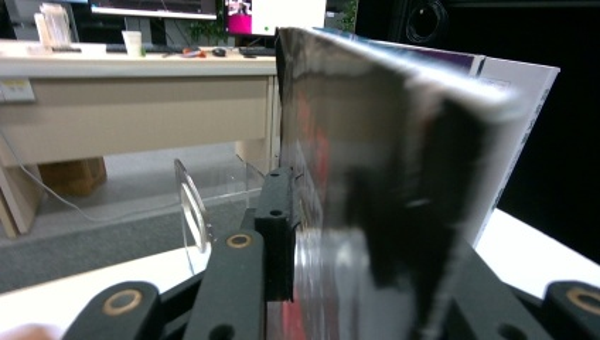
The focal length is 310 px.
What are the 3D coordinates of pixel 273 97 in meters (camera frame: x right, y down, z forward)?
(-0.134, -0.381, 1.600)

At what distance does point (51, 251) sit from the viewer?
1262 mm

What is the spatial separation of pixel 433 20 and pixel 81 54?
142.7cm

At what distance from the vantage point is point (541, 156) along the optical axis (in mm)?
1002

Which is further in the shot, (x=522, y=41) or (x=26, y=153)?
(x=26, y=153)

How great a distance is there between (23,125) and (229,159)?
120.9 centimetres

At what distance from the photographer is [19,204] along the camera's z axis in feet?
4.31

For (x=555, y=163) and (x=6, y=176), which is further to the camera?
(x=6, y=176)

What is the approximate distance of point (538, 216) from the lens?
103.0 centimetres

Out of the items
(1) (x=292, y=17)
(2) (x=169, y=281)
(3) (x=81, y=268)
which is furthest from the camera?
(1) (x=292, y=17)

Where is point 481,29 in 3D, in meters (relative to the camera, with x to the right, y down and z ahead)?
(0.675, -0.523, 1.127)

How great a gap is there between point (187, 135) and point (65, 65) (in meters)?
0.53

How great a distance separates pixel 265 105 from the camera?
5.270 ft

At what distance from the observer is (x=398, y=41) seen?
132.3 centimetres

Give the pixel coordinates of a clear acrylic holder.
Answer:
(191,213)

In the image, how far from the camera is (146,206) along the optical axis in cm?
161.3

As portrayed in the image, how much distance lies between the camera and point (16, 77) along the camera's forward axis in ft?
3.58

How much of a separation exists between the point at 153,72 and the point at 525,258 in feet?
4.49
